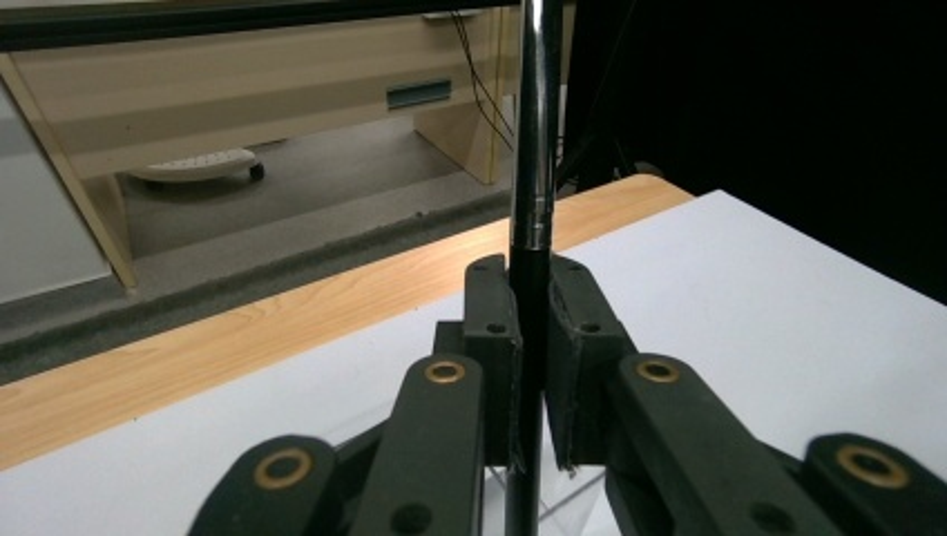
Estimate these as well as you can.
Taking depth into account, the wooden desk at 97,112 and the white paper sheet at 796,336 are 133.2cm apart.
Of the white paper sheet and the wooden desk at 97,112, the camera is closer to the white paper sheet.
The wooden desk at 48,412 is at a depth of 32.8cm.
